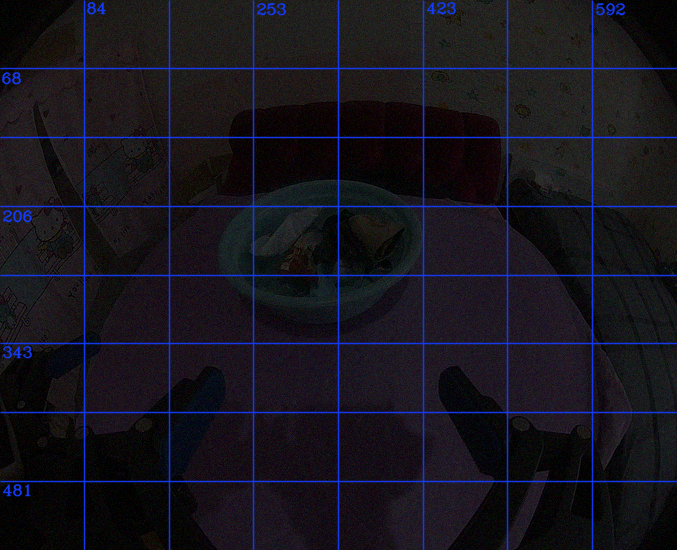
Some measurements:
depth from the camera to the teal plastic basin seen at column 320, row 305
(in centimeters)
24.4 cm

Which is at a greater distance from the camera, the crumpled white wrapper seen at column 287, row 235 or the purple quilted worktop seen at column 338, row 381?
the crumpled white wrapper

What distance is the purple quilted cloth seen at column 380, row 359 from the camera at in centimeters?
30.2 cm

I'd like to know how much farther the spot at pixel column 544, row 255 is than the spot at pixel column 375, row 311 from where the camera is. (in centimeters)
43.4 cm

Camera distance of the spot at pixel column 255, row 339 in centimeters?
33.4 cm

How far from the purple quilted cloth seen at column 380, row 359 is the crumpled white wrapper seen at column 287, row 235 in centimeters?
21.7 cm

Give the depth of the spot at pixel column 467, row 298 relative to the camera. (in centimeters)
34.2 cm

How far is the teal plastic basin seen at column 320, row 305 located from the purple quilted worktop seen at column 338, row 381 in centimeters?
10.4 cm

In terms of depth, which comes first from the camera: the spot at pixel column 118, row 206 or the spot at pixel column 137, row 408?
the spot at pixel column 137, row 408

